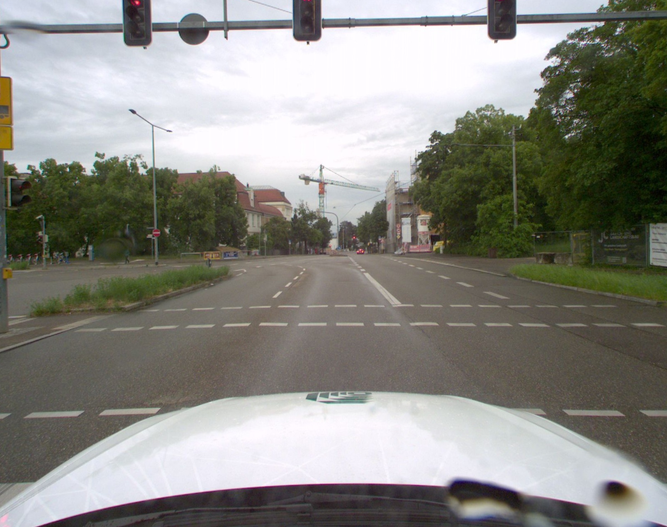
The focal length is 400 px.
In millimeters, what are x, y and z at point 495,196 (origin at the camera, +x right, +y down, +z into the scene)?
(14655, -6043, 36014)

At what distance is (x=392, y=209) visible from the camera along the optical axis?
79.2m

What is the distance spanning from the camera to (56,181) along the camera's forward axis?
4919 centimetres

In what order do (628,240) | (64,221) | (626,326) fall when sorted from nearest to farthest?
1. (626,326)
2. (628,240)
3. (64,221)

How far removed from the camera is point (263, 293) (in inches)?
497

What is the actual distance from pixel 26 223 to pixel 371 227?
53.1m

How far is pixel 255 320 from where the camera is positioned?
8.04 m

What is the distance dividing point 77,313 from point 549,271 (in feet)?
51.9

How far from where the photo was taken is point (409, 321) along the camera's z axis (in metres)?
7.71

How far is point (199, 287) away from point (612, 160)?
1799 centimetres

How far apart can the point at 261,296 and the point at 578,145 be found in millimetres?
16200

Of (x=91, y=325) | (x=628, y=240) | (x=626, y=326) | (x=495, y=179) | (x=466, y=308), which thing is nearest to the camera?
(x=626, y=326)

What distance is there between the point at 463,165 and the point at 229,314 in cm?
4144

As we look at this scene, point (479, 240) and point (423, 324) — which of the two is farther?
point (479, 240)

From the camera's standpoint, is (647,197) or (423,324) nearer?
(423,324)

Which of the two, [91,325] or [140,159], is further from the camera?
[140,159]

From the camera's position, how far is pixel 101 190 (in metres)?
49.8

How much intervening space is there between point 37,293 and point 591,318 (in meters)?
18.2

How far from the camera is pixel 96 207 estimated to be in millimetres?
57933

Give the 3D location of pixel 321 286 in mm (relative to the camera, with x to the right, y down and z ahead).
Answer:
(-416, 779, 14349)

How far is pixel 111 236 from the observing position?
48701 millimetres

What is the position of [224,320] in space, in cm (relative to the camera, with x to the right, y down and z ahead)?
(-218, 112, 813)

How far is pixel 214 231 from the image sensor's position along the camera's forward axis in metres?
53.9
